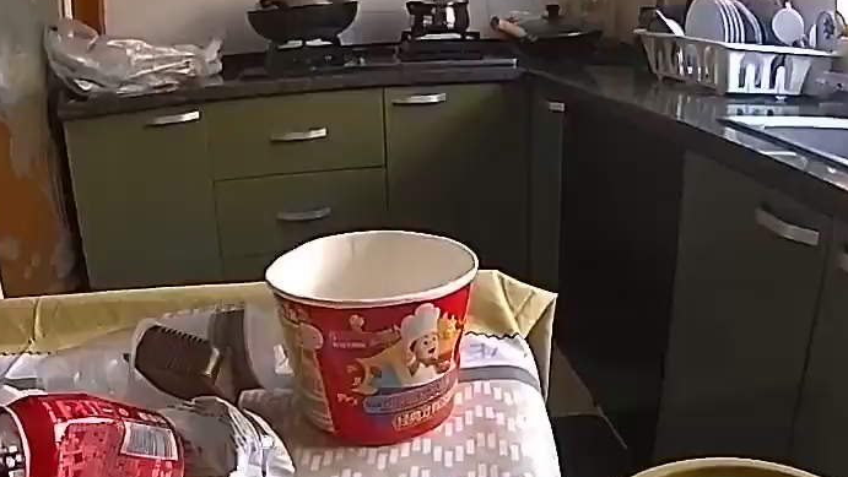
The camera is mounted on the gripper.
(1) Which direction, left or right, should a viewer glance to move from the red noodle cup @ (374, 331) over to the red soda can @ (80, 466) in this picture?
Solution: left
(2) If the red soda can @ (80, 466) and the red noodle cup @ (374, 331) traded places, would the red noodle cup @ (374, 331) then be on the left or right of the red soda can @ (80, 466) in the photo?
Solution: left
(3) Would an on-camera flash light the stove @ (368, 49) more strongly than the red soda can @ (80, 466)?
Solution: no
